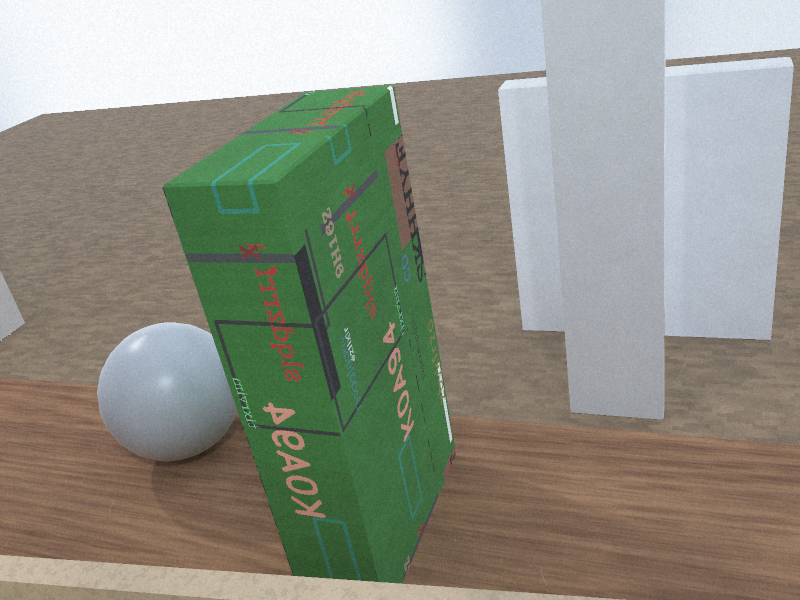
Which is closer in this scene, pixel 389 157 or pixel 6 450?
pixel 389 157

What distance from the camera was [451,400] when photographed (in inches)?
70.64

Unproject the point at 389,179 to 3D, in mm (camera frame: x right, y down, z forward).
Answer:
(-4, -42, 260)

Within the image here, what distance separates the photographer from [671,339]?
186.2cm

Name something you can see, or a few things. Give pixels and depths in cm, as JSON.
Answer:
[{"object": "ball", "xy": [166, 392], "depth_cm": 33.4}]

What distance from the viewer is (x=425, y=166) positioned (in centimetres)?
329.5

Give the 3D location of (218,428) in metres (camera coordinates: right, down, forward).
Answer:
(-0.085, 0.060, 0.353)

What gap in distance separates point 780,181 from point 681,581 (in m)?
1.551

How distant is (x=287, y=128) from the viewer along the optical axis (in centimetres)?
23.3

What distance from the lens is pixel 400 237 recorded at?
0.890 ft

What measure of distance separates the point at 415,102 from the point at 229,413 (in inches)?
161.52

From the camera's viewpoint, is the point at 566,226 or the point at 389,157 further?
the point at 566,226

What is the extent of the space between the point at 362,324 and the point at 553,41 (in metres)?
1.172

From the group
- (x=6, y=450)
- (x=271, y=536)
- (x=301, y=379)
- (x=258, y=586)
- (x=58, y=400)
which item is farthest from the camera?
(x=58, y=400)

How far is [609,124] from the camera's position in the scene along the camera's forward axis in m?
1.328

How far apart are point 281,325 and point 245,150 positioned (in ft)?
0.172

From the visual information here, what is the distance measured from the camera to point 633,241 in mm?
1424

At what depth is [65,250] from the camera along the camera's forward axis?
312.7cm
